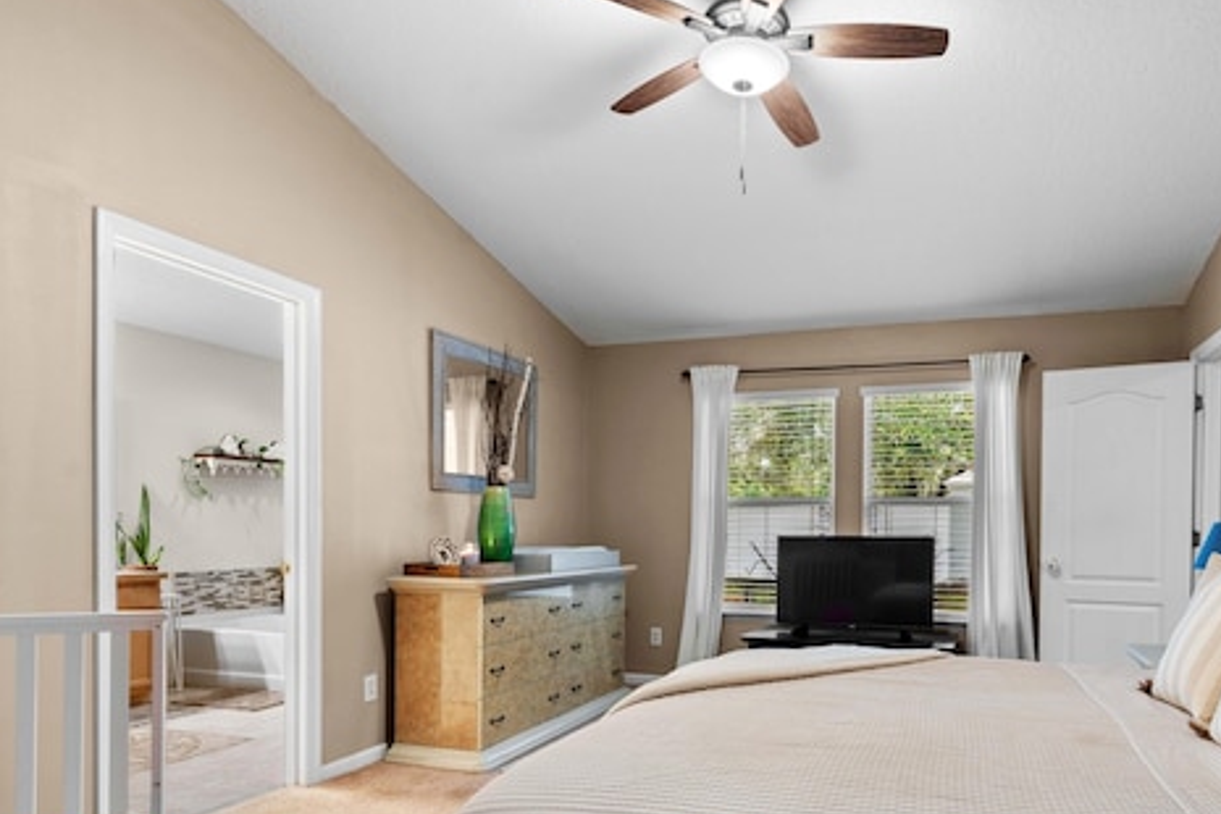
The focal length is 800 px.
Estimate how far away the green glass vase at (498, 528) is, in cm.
395.9
